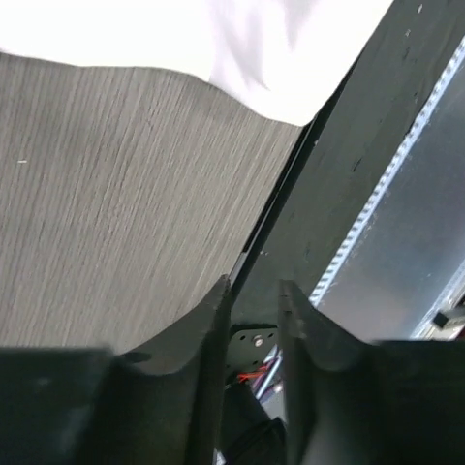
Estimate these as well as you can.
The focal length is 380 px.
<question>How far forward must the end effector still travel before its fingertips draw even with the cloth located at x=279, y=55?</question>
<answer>15.2 cm</answer>
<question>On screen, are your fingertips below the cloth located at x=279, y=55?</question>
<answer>Yes</answer>
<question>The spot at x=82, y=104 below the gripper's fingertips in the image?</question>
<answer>No</answer>
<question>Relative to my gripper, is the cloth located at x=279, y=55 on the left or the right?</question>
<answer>Right</answer>
